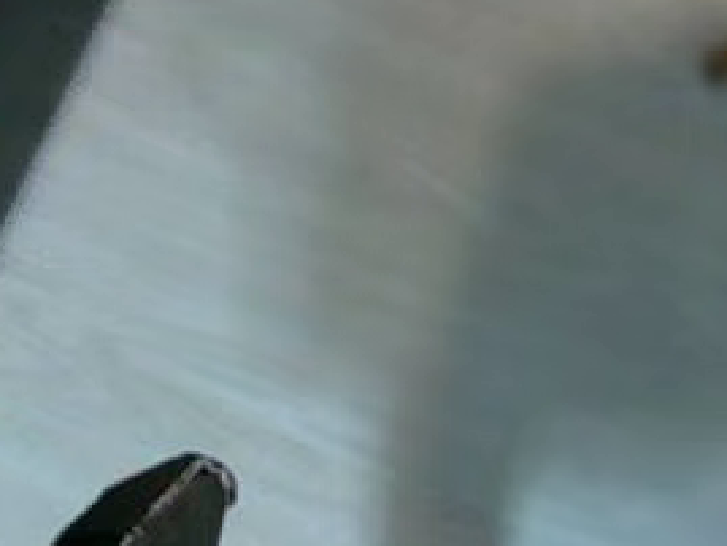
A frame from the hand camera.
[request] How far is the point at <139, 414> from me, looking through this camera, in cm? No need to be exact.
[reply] 62 cm
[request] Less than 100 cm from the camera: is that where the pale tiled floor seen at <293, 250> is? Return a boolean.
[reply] true
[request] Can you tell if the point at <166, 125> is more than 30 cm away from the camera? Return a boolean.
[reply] true
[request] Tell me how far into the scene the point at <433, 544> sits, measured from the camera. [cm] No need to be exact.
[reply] 61 cm
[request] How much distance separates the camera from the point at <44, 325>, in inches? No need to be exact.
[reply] 25 in
